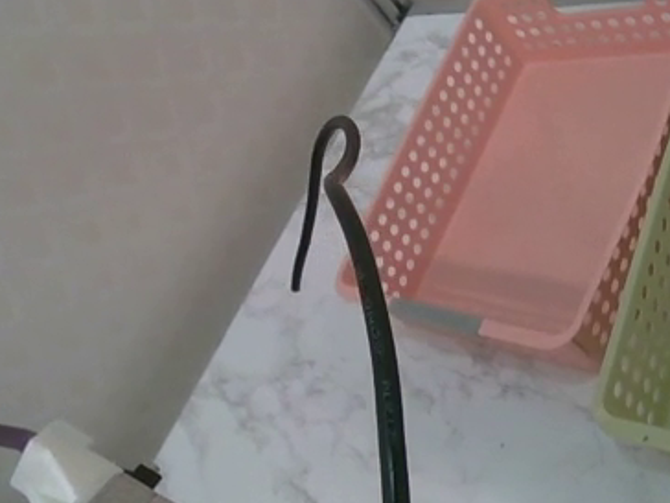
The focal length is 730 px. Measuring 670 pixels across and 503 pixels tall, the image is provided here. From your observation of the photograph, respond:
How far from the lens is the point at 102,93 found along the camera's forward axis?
70.6 centimetres

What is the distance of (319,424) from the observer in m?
0.610

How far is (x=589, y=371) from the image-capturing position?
1.521 feet

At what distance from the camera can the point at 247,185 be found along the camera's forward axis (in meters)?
0.824

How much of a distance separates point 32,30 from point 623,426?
57.8 centimetres

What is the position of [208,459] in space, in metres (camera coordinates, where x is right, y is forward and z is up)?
(-0.118, 0.681, -0.196)

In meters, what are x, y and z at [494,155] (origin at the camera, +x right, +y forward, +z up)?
(0.138, 0.626, 0.082)

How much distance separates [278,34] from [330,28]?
0.237ft

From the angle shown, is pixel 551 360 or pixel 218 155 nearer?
pixel 551 360

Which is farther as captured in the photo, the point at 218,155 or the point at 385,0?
the point at 385,0

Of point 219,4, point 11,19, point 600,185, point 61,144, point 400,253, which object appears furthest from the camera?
point 219,4

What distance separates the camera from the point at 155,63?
0.735 meters

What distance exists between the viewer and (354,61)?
0.886 meters

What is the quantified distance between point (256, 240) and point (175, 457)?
0.259m

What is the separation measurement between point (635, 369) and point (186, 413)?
18.76 inches

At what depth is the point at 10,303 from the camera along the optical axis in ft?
2.243

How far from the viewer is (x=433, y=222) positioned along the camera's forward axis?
0.610m

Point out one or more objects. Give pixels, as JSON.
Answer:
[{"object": "black strand", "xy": [391, 415]}]
